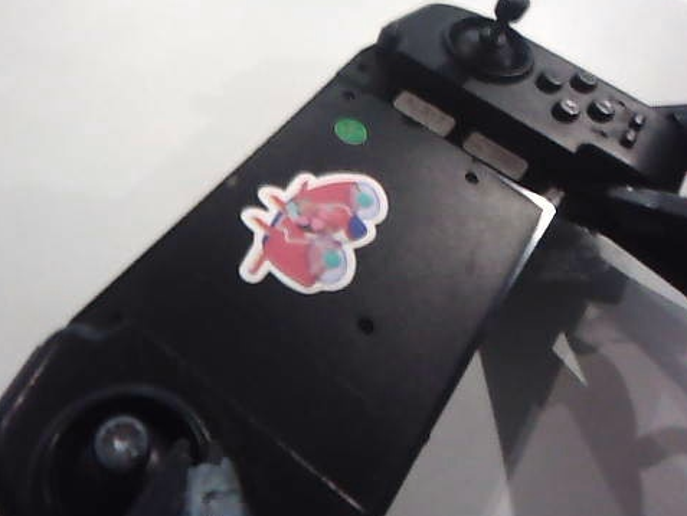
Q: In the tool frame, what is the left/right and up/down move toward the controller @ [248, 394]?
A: Right: 0.6 cm; down: 3.0 cm
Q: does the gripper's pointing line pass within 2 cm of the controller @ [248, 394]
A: No
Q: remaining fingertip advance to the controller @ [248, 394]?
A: Approximately 4.4 cm
